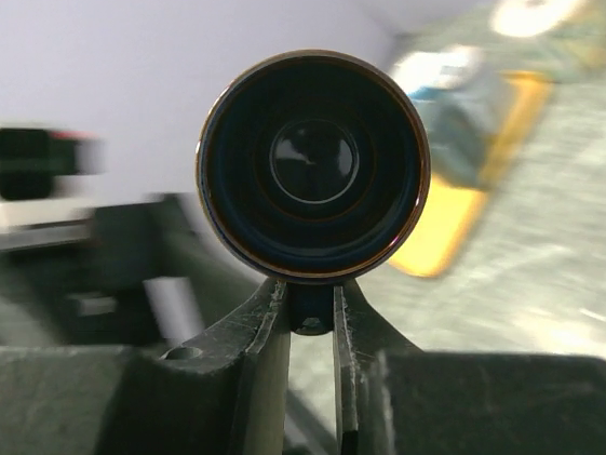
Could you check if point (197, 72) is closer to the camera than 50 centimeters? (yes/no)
no
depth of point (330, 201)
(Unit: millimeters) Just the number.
136
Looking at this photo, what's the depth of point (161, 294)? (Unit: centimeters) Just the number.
24.9
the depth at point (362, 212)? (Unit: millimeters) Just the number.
133
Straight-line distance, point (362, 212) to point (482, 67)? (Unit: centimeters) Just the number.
47.5
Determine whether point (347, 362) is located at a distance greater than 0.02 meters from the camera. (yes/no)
yes
